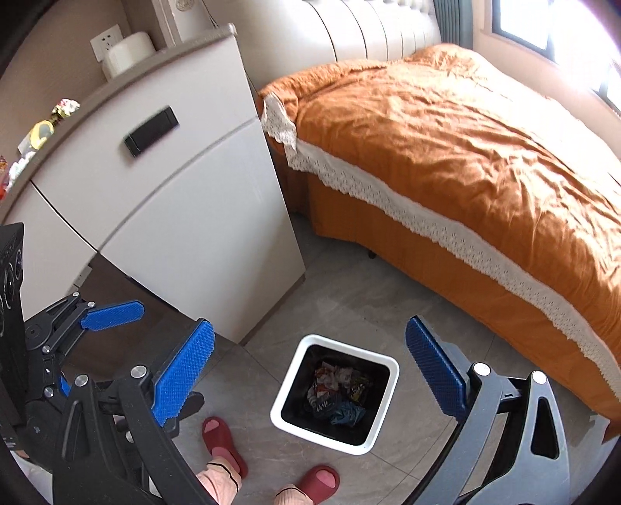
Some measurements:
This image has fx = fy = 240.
Question: Please give distance of the point at [140, 179] from the point at [210, 377].
[A] 32 cm
[B] 15 cm
[C] 70 cm
Answer: [C] 70 cm

Question: Which is further off, the point at [489, 357] or the point at [140, 179]?
[A] the point at [489, 357]
[B] the point at [140, 179]
Answer: [A] the point at [489, 357]

Question: Find the depth of the point at [413, 70].
[A] 189 cm
[B] 115 cm
[C] 69 cm
Answer: [C] 69 cm

Question: The point at [325, 317] is less than 200 cm from camera, true?
[A] Yes
[B] No
Answer: [A] Yes

Question: Assess if the point at [210, 377] is at a larger distance from the camera than the point at [334, 81].
[A] Yes
[B] No
Answer: [A] Yes

